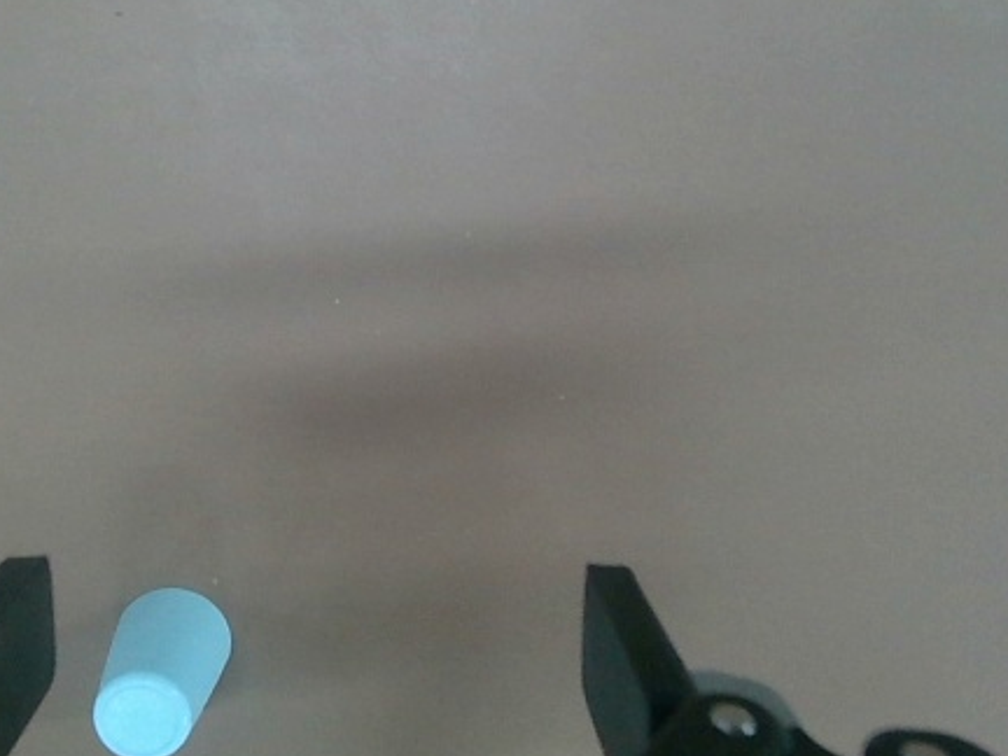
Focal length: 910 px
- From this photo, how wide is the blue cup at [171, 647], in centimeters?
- The blue cup at [171, 647]: about 6.6 centimeters.
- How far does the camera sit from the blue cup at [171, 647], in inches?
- Somewhere near 20.9 inches.
